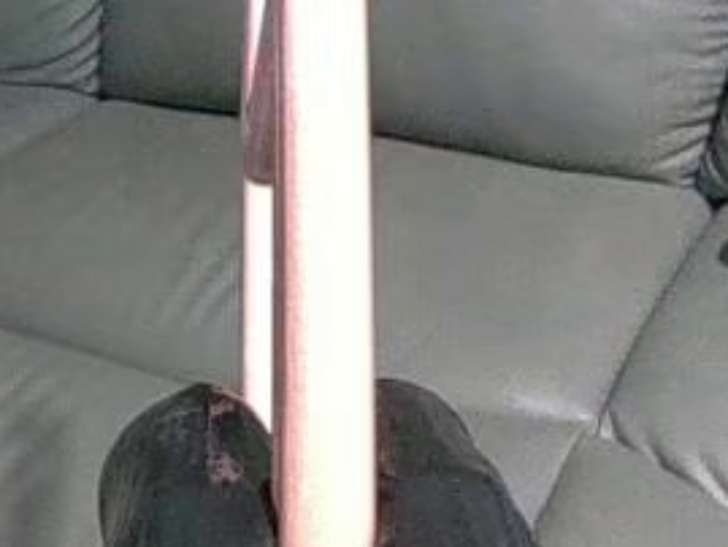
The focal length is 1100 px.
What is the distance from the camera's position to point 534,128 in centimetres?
82.7

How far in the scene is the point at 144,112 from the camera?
0.936 meters

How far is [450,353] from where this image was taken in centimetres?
65.0

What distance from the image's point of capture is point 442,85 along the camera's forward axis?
834 millimetres

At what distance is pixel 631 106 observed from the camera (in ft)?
2.660

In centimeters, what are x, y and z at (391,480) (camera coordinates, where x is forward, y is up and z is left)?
(7.5, -1.4, -0.2)

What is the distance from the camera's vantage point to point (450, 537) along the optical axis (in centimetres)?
6.9

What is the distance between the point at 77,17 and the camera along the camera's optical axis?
3.237 ft

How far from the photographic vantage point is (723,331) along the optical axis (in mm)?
661

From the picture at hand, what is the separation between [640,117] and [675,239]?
10.0cm

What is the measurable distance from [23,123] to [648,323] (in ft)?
1.800

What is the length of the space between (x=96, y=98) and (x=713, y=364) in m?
0.597

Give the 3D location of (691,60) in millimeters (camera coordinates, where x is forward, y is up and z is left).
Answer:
(805, 144, -220)

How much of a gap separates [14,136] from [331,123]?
2.938ft

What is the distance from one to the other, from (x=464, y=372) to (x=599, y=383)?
0.074m

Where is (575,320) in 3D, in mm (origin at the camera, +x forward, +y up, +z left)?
(680, -29, -124)

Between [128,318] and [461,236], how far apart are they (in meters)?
0.228

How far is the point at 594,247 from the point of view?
29.38 inches
